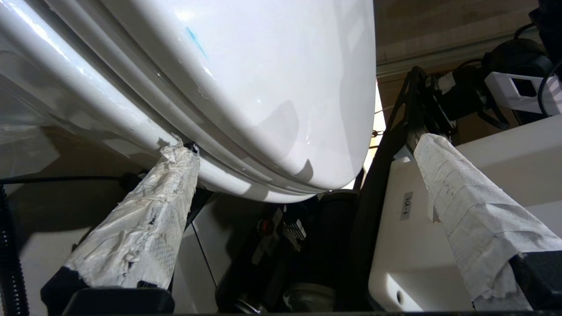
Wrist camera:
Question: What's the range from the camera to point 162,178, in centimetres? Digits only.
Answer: 9.2

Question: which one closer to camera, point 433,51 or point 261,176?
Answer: point 261,176

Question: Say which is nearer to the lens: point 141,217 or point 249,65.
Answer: point 141,217

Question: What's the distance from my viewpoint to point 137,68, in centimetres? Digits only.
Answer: 9.6

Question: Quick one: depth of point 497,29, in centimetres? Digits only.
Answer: 101.8

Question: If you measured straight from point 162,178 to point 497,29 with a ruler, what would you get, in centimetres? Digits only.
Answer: 131.4

